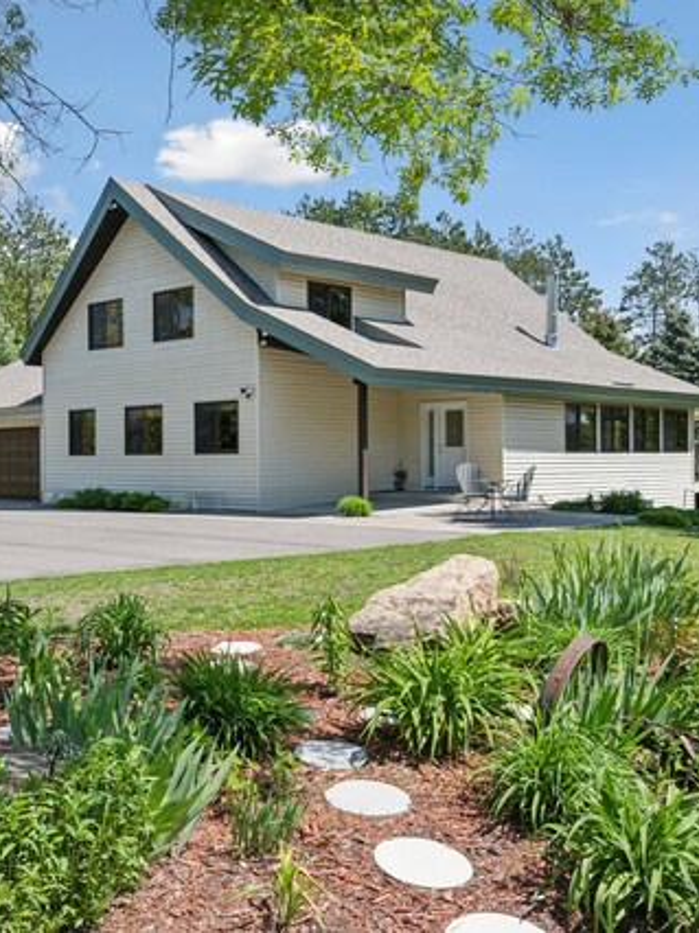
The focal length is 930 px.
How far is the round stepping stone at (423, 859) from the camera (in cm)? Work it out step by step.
Opposite edges: (372, 854), (473, 872)
Physical size ≈ 33.8 cm
Size in the image = √((473 - 372)² + (872 - 854)²) = 103 px
Distance from the camera = focal length · physical size / size in the image = 930 · 33.8 / 103 = 305.2 cm
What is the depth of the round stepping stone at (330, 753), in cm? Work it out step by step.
Opposite edges: (295, 754), (367, 756)
Physical size ≈ 30.7 cm
Size in the image = √((367 - 295)² + (756 - 754)²) = 72 px
Distance from the camera = focal length · physical size / size in the image = 930 · 30.7 / 72 = 396.5 cm
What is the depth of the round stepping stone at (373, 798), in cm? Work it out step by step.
Opposite edges: (324, 793), (411, 803)
Physical size ≈ 32.9 cm
Size in the image = √((411 - 324)² + (803 - 793)²) = 88 px
Distance from the camera = focal length · physical size / size in the image = 930 · 32.9 / 88 = 347.7 cm
